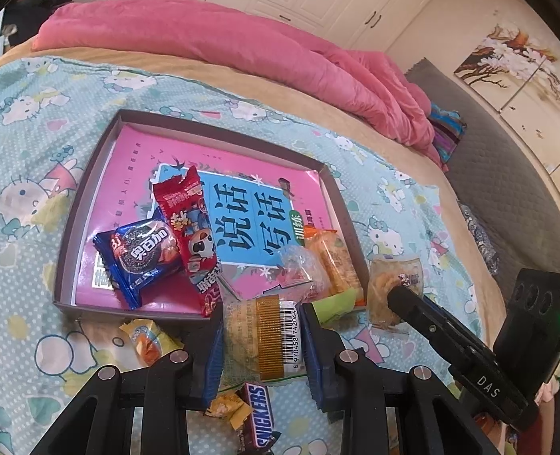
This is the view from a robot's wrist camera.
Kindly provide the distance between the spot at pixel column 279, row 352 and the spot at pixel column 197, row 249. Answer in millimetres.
~91 millimetres.
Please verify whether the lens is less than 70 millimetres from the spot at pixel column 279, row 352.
No.
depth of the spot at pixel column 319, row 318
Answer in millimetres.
~192 millimetres.
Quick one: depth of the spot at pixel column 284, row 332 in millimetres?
~94 millimetres.
